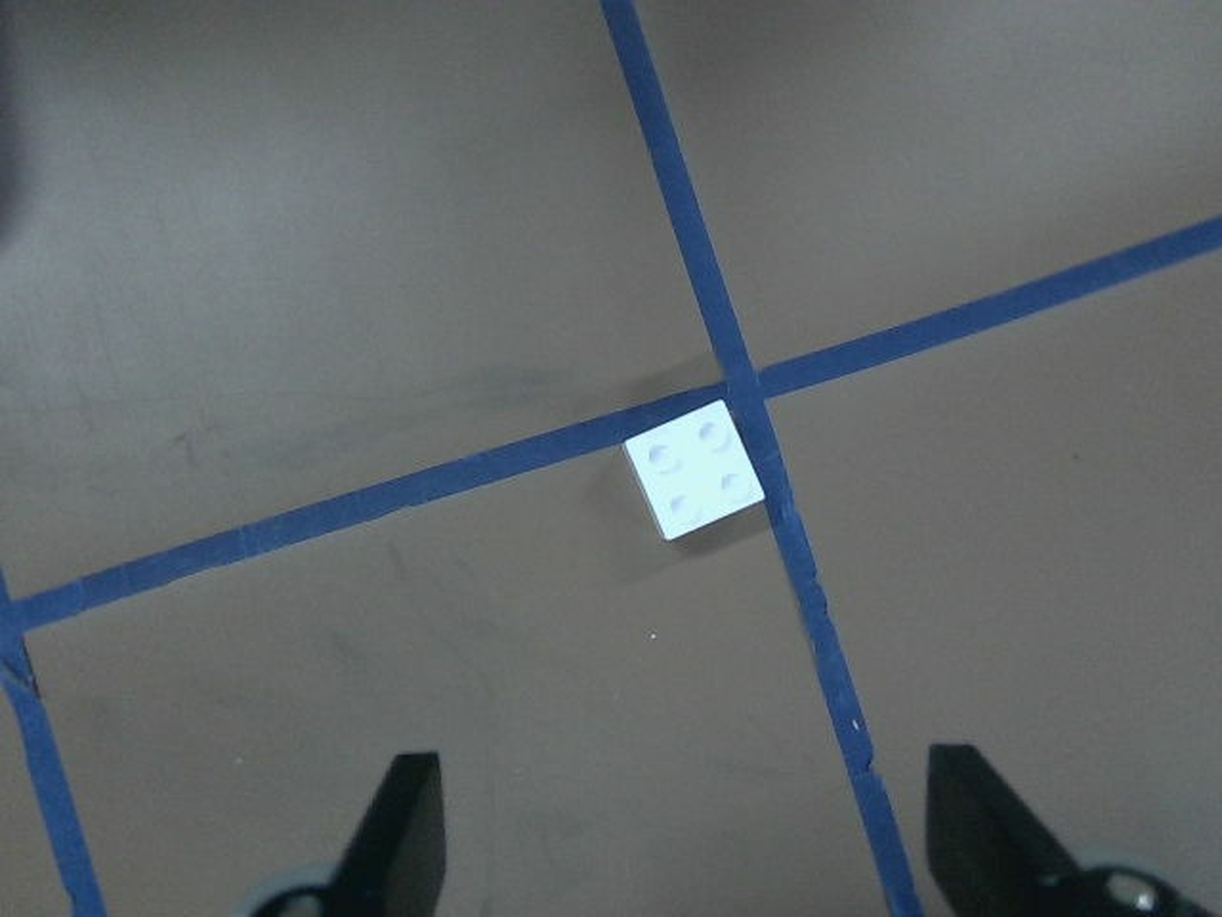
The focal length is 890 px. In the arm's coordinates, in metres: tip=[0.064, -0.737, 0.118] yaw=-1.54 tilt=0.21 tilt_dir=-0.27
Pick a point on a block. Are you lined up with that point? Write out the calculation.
Block: pixel (694, 469)
Spot straight below the gripper: (632, 677)
Gap right in the picture ≈ 0.018 m
Gap up in the picture ≈ 0.063 m
Picture right, in the arm's axes = (cos(yaw), sin(yaw)) = (cos(-1.54), sin(-1.54)) = (0.031, -1.000)
Picture up, in the arm's axes = (-sin(yaw), cos(yaw)) = (1.000, 0.031)
Move = gap right × picture right + gap up × picture up = 0.018 × (0.031, -1.000) + 0.063 × (1.000, 0.031) = (0.064, -0.016) m
New position = tip + move = (0.064, -0.737) + (0.064, -0.016) = (0.128, -0.753) m
Distance to move = √(0.064² + (-0.016)²) = 0.066 m
Lined up (within 0.02 m)? 0.066 ≥ 0.02, so no
